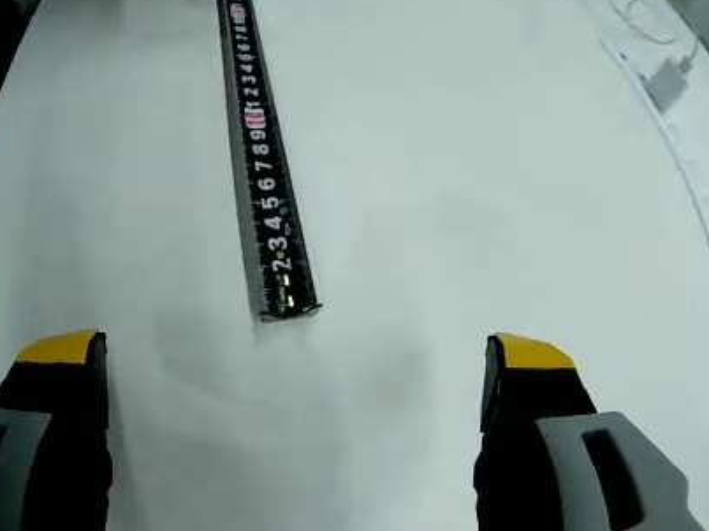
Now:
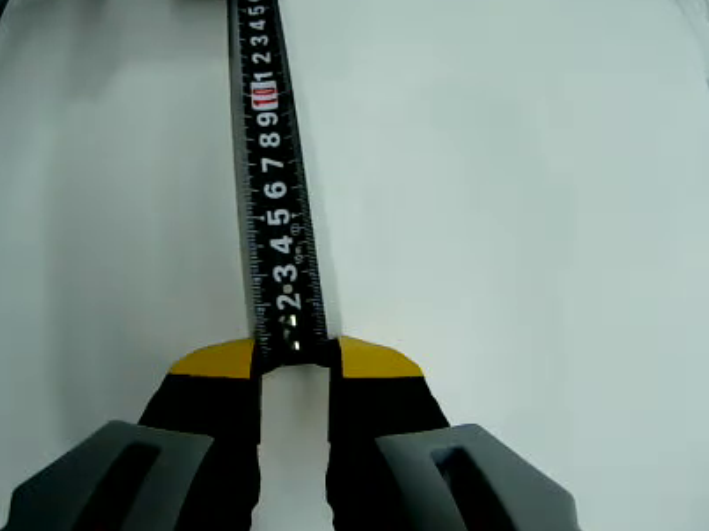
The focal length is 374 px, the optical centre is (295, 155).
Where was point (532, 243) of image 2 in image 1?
[434, 124]
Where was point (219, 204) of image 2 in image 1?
[207, 99]
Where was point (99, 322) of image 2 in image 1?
[108, 181]
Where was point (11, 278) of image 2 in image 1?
[34, 164]
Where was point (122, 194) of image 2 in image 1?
[137, 98]
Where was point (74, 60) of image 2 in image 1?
[101, 29]
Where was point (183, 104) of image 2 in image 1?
[184, 48]
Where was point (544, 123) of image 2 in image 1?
[437, 58]
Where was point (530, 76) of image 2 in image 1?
[426, 33]
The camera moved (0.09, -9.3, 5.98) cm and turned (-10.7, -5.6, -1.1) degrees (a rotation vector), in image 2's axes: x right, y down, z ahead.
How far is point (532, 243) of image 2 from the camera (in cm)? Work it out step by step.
Same point in image 1: (434, 124)
Lens distortion: too large to triangulate
Depth by eye ≈ 13.5 cm
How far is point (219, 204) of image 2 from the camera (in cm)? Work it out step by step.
Same point in image 1: (207, 99)
Lens distortion: small
With the camera's turn undone = (207, 99) rotated by (10.7, 5.6, 1.1) degrees = (244, 25)
Shift in y = 25 − 204 = -179 px
Pixels from centre = 25 − 155 = -130 px
Depth = (focal length × move down − pixels from centre × move ahead) ÷ shift = (374 × (-9.3) − (-130) × 5.98) ÷ (-179) = (-3478.2 − (-777.4)) ÷ (-179) = -2700.8 ÷ (-179) = 15.1 cm
